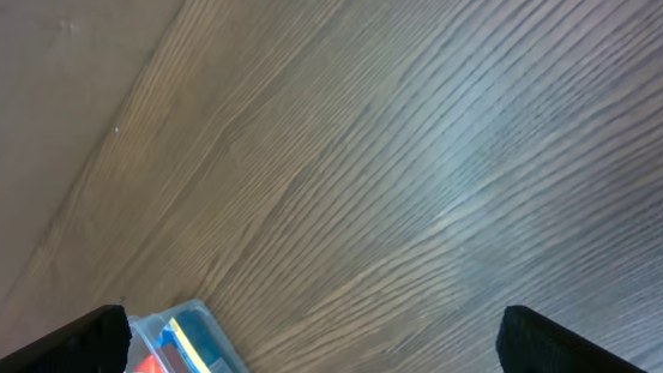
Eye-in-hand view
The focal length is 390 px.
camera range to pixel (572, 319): 31 centimeters
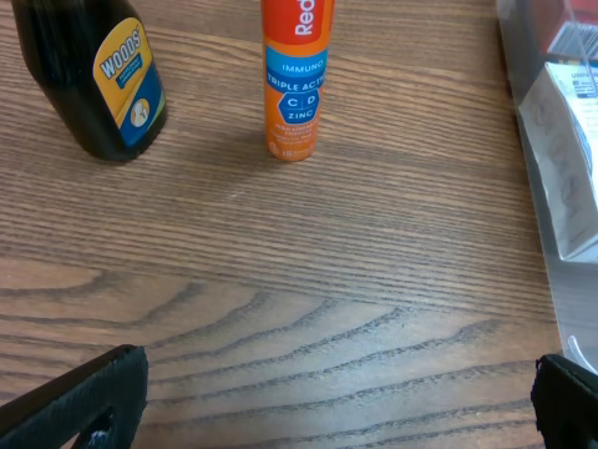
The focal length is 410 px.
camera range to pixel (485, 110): 25 centimeters
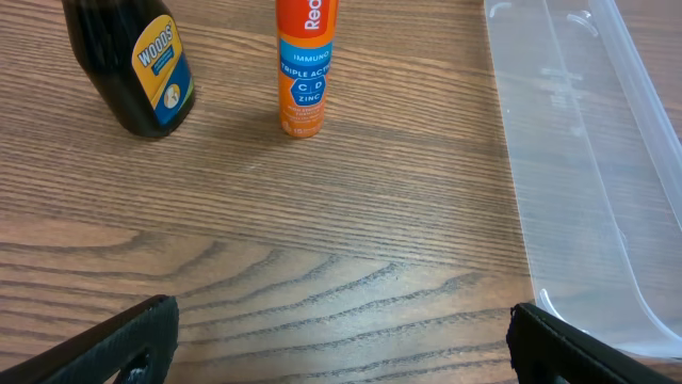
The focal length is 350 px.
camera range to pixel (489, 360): 17 centimeters
